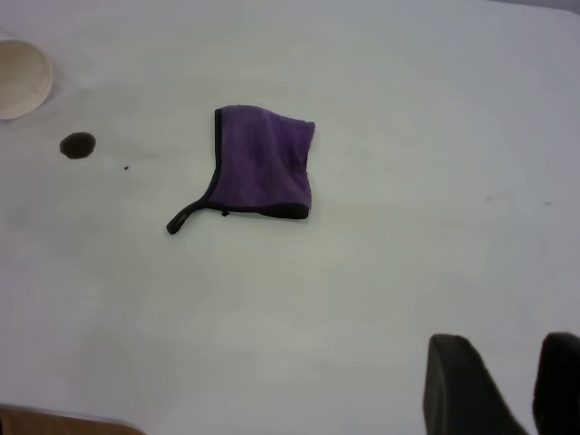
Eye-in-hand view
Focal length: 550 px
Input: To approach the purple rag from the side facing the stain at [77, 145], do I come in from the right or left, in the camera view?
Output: left
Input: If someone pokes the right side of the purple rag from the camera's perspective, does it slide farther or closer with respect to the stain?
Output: closer
